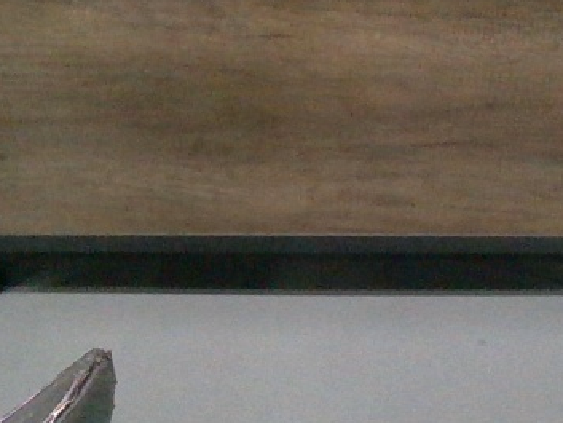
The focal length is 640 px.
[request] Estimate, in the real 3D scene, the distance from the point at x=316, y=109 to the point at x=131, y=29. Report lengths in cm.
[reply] 24.8 centimeters
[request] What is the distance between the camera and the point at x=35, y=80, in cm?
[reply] 83.6 centimeters
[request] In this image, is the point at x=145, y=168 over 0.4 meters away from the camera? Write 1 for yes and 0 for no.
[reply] 1
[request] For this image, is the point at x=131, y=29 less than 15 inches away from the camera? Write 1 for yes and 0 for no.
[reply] 0
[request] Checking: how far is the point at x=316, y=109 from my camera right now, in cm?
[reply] 83.0 centimeters
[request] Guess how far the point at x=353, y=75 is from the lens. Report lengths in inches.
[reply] 31.7 inches
